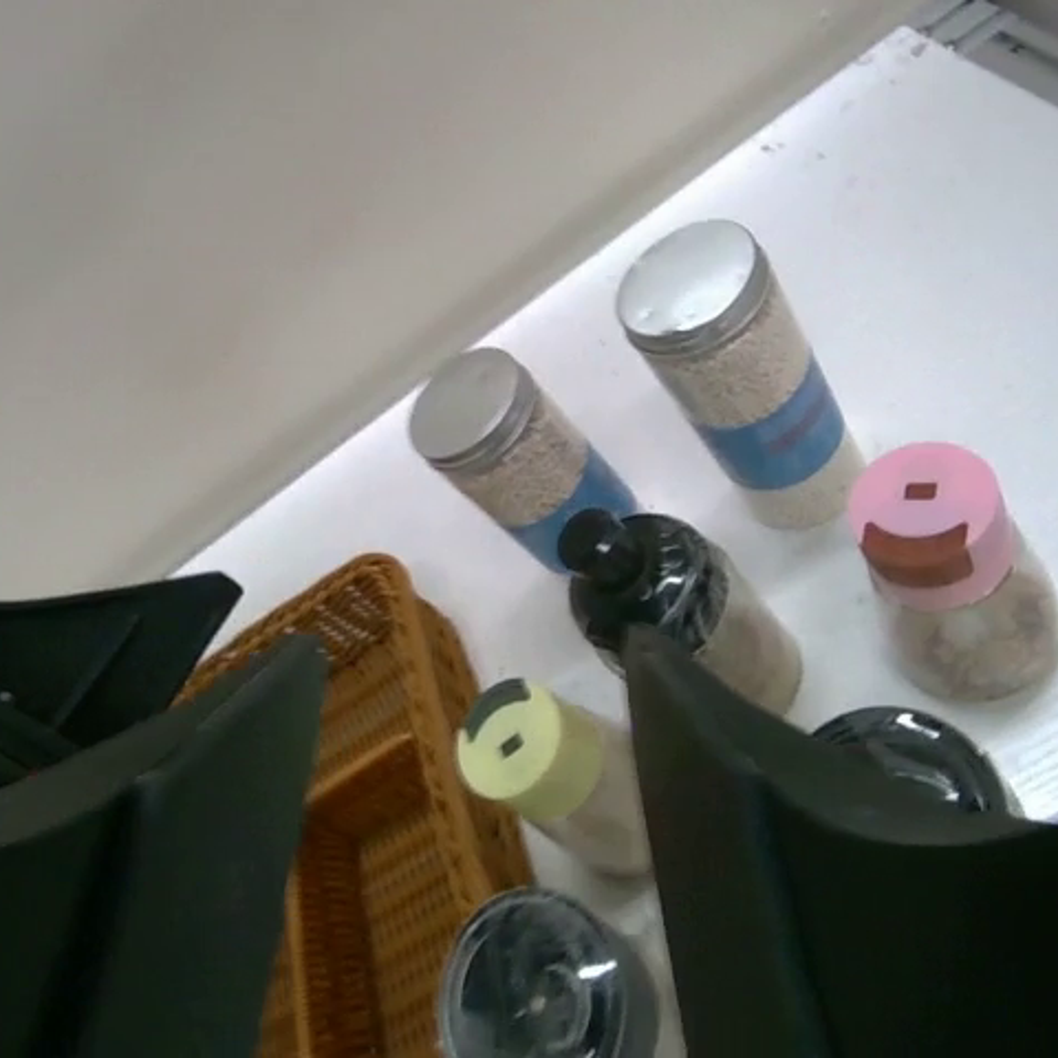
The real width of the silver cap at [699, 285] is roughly 0.057 m.
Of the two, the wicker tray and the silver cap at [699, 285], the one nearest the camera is the silver cap.
